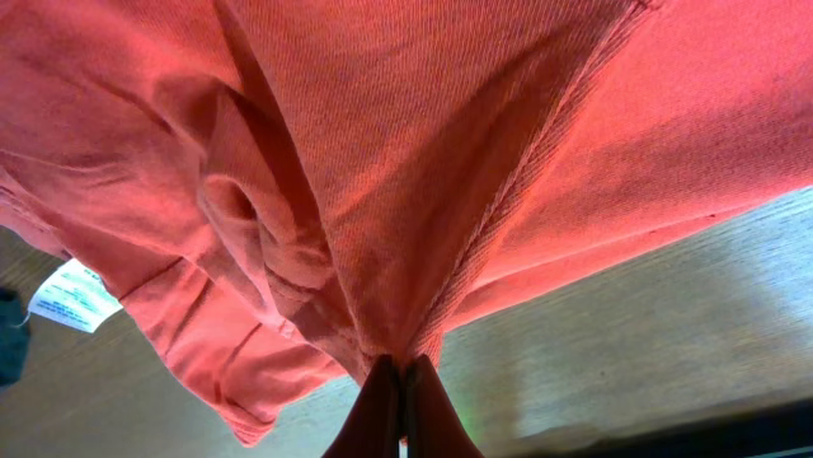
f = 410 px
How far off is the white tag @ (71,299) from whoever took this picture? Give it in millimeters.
Looks like 183 millimeters.

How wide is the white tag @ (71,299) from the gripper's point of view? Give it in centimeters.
The white tag @ (71,299): about 2.8 centimeters.

